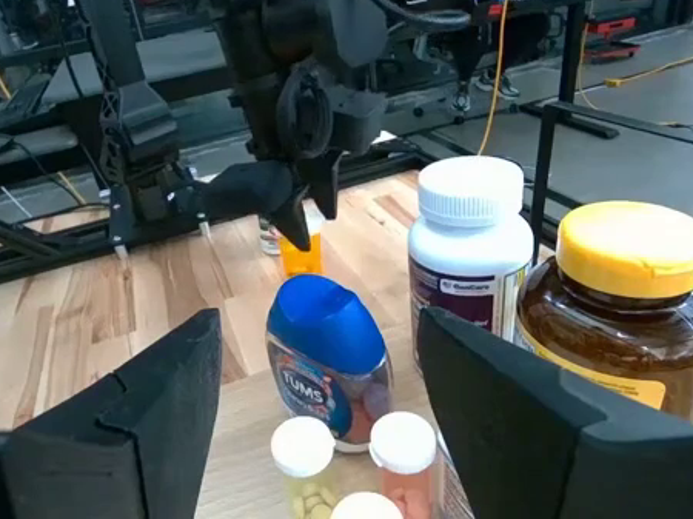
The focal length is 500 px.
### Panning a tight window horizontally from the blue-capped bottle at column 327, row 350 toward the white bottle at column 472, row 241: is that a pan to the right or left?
right

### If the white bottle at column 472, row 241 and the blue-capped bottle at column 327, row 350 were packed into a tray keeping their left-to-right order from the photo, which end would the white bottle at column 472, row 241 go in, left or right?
right

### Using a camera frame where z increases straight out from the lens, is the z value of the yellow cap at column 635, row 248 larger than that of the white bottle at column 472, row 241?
no

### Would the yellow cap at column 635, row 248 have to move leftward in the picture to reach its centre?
yes

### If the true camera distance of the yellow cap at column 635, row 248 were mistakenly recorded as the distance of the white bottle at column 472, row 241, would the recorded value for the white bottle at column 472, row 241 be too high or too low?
too low

